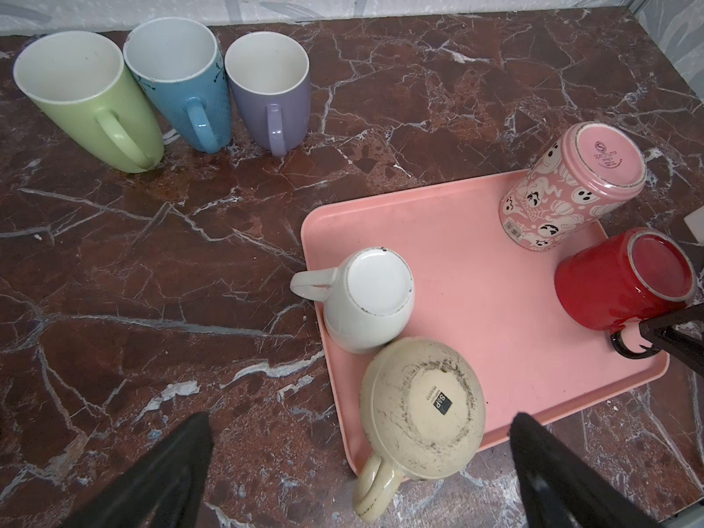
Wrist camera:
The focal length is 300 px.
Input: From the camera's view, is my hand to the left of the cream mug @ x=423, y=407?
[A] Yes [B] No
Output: [A]
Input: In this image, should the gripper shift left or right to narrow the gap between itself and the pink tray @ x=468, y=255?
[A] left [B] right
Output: [B]
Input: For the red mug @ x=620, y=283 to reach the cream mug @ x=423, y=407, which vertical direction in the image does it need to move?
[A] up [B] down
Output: [B]
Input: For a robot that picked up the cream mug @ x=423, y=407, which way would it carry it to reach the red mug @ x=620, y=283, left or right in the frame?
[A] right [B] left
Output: [A]
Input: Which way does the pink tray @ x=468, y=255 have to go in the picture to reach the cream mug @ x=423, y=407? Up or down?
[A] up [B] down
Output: [B]
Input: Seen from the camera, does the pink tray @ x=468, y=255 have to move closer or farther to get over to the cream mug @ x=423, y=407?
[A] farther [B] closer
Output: [B]
